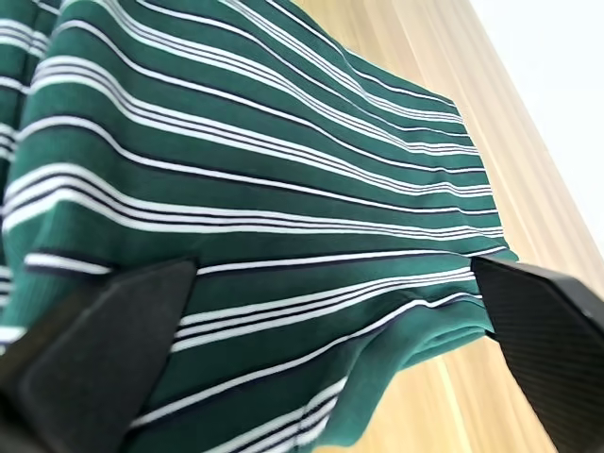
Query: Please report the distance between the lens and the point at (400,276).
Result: 158 mm
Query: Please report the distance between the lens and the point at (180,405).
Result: 80 mm
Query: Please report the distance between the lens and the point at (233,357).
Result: 94 mm
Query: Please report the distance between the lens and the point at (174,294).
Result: 80 mm
